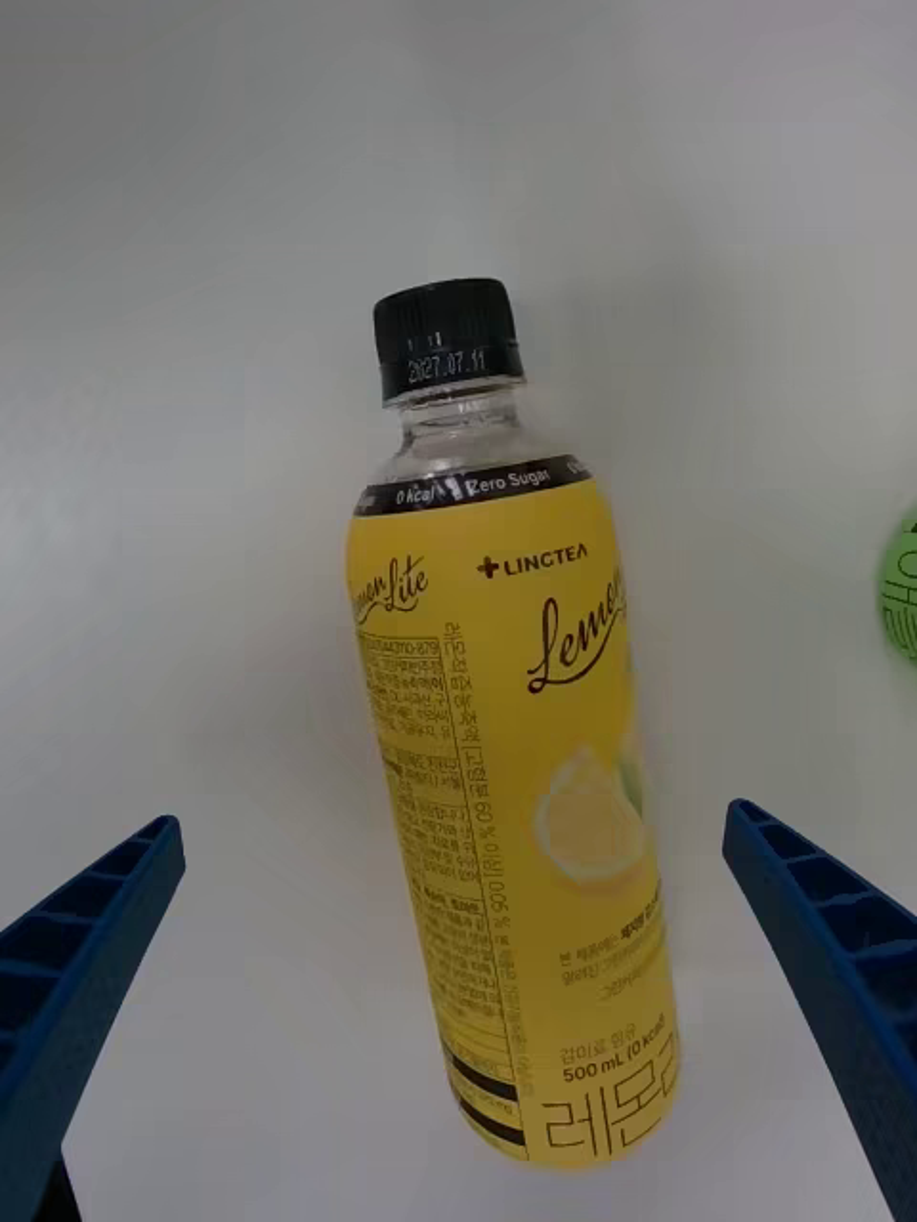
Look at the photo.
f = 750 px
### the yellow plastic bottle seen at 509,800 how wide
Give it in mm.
58

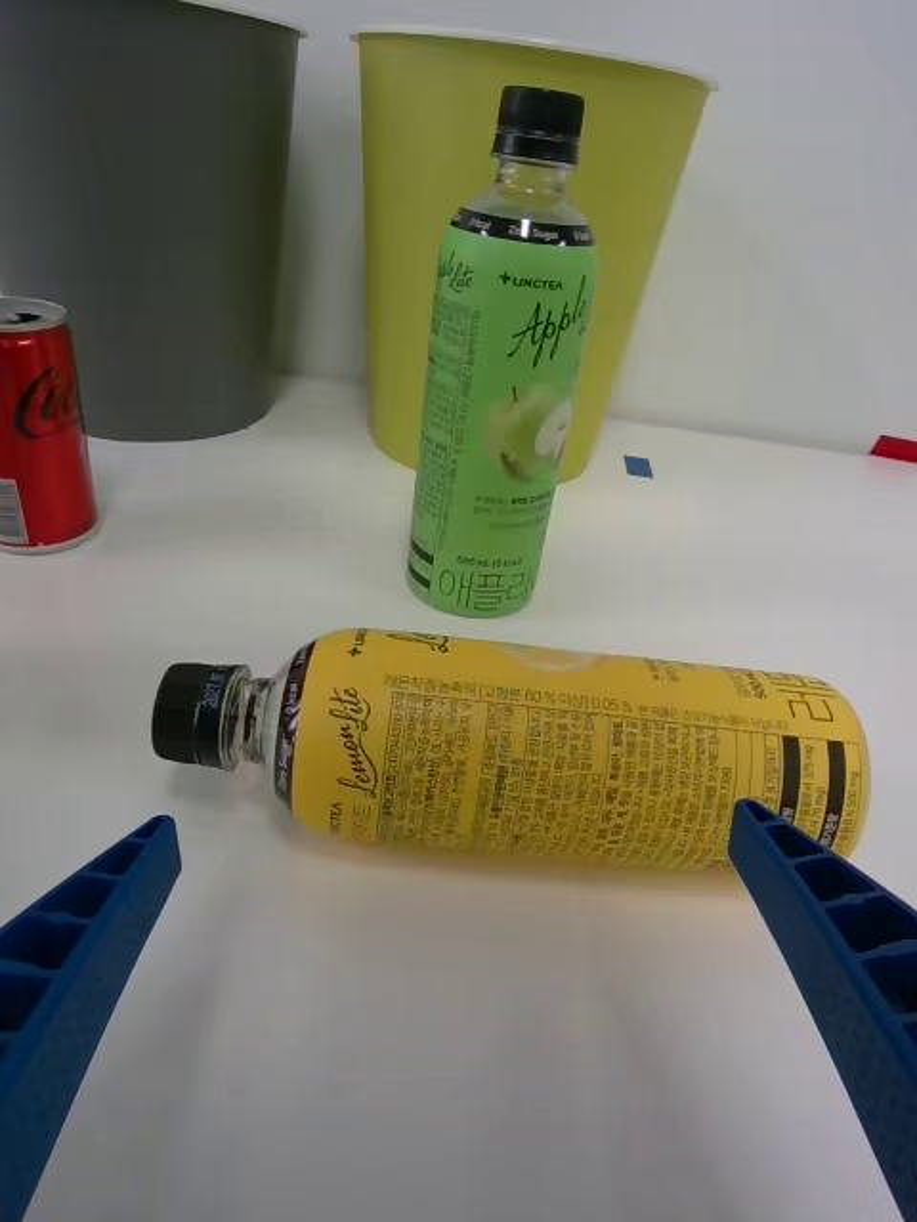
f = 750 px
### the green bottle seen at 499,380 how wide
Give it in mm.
61

